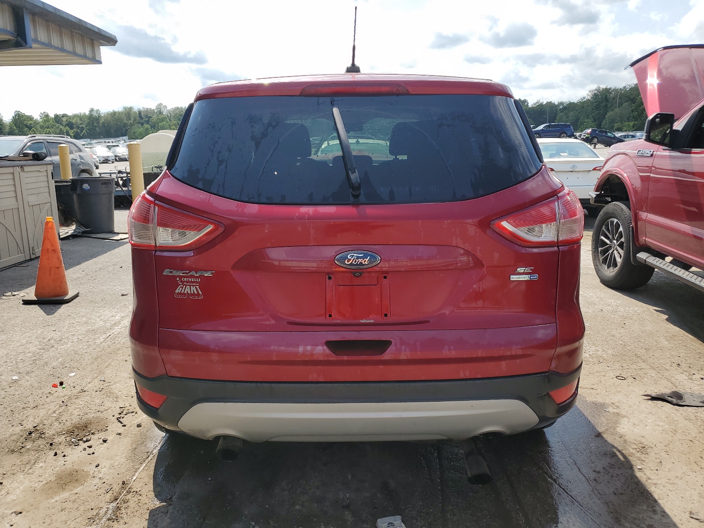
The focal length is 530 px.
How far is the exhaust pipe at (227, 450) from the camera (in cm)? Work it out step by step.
Edges: (232, 436), (224, 460)
Physical size ≈ 9.3 cm
Size in pixels = √((232 - 224)² + (460 - 436)²) = 25 px
Distance = focal length × physical size / size in pixels = 530 × 9.3 / 25 = 197.2 cm
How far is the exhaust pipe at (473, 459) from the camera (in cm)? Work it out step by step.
Edges: (471, 439), (480, 484)
Physical size ≈ 16.0 cm
Size in pixels = √((480 - 471)² + (484 - 439)²) = 46 px
Distance = focal length × physical size / size in pixels = 530 × 16.0 / 46 = 184.3 cm
